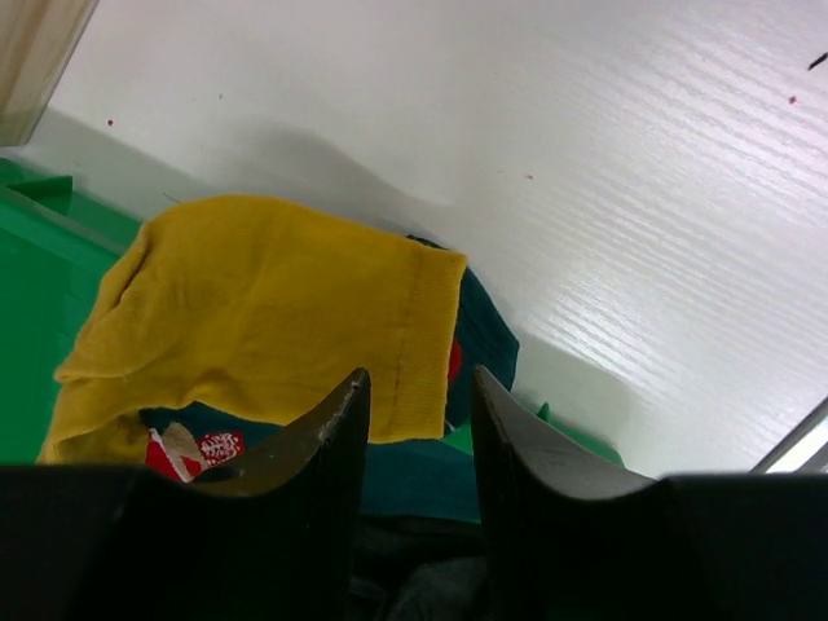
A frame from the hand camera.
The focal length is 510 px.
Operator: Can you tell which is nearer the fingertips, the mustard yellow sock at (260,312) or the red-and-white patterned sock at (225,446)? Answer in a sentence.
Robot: Weighing the mustard yellow sock at (260,312) against the red-and-white patterned sock at (225,446), the one closer to the hand is the mustard yellow sock.
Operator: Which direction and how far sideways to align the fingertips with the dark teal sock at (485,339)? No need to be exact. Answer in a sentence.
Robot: Centering the tool tip on the dark teal sock at (485,339) calls for a sideways translation of 1 inch to the right.
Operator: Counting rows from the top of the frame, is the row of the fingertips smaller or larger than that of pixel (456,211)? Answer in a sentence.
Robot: The row number is larger for the fingertips.
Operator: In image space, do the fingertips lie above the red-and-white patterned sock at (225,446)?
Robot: Yes.
